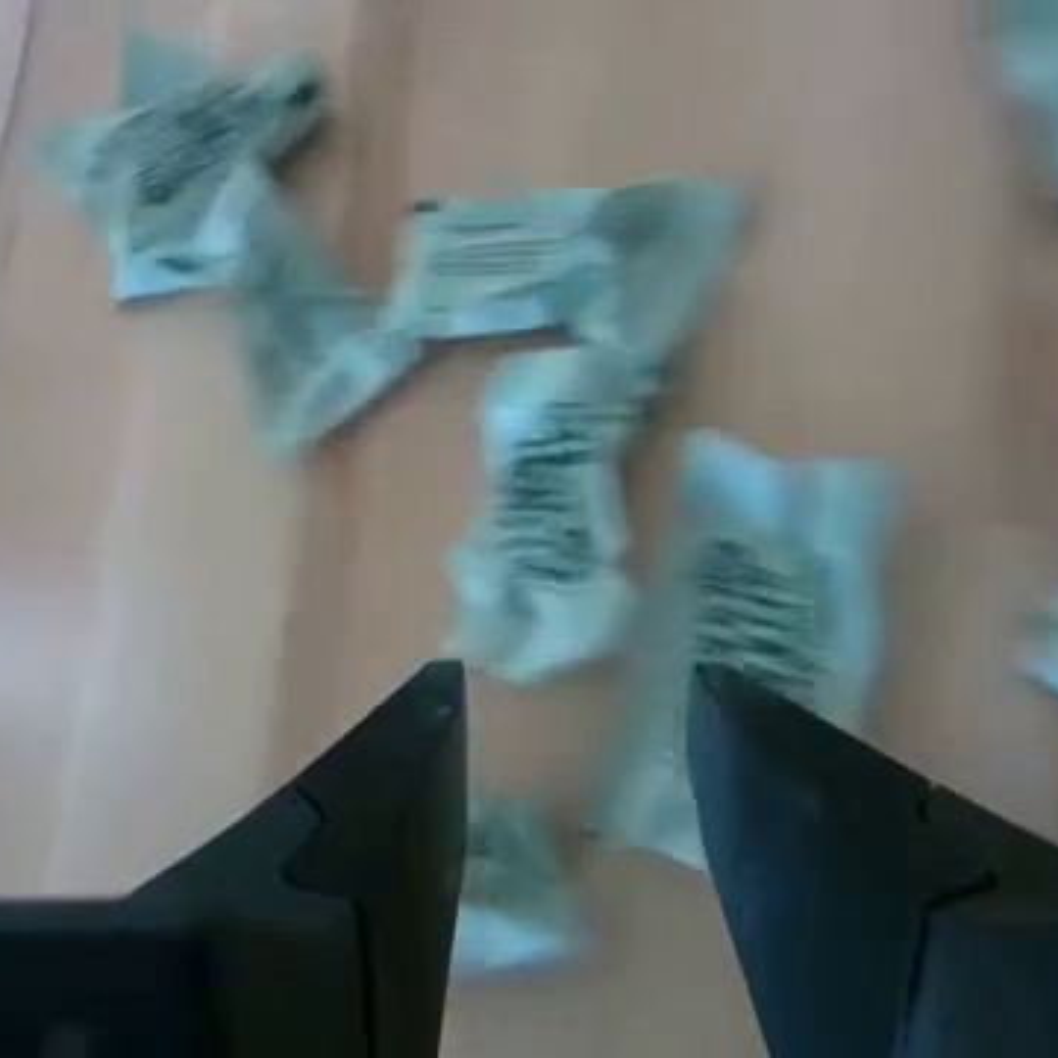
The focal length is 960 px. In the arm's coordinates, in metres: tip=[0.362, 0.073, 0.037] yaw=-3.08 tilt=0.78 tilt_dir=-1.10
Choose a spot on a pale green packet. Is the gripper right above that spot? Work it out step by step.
Pale green packet: pixel (521, 900)
Spot straight below the gripper: (635, 735)
Offset right in the picture ≈ -0.018 m
Offset up in the picture ≈ -0.022 m
Picture right, in the arm's axes = (cos(yaw), sin(yaw)) = (cos(-3.08), sin(-3.08)) = (-0.998, -0.062)
Picture up, in the arm's axes = (-sin(yaw), cos(yaw)) = (0.062, -0.998)
Move = offset right × picture right + offset up × picture up = -0.018 × (-0.998, -0.062) + (-0.022) × (0.062, -0.998) = (0.017, 0.023) m
New position = tip + move = (0.362, 0.073) + (0.017, 0.023) = (0.379, 0.096) m
Length of the move = √(0.017² + 0.023²) = 0.029 m
Lined up (within 0.02 m)? 0.029 ≥ 0.02, so no
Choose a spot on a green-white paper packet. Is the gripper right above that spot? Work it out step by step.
Green-white paper packet: pixel (762, 606)
Spot straight below the gripper: (635, 735)
Offset right in the picture ≈ 0.019 m
Offset up in the picture ≈ 0.016 m
Picture right, in the arm's axes = (cos(yaw), sin(yaw)) = (cos(-3.08), sin(-3.08)) = (-0.998, -0.062)
Picture up, in the arm's axes = (-sin(yaw), cos(yaw)) = (0.062, -0.998)
Move = offset right × picture right + offset up × picture up = 0.019 × (-0.998, -0.062) + 0.016 × (0.062, -0.998) = (-0.018, -0.017) m
New position = tip + move = (0.362, 0.073) + (-0.018, -0.017) = (0.344, 0.056) m
Length of the move = √((-0.018)² + (-0.017)²) = 0.025 m
Lined up (within 0.02 m)? 0.025 ≥ 0.02, so no
